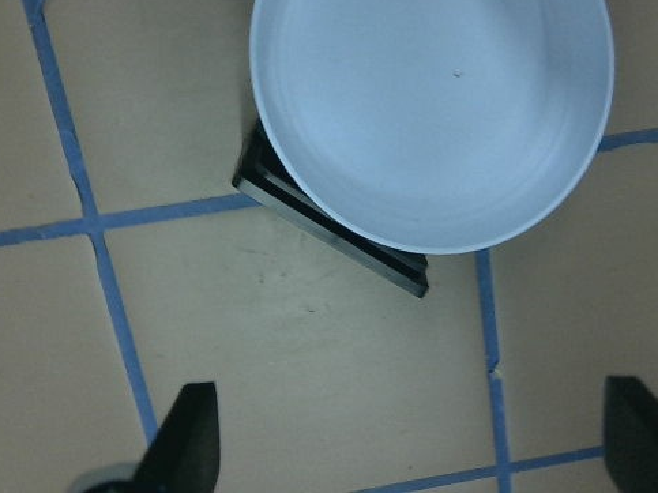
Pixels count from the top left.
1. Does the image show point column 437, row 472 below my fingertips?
yes
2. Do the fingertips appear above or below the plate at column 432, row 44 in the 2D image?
below
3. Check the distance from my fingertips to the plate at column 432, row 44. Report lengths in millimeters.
about 235 millimeters
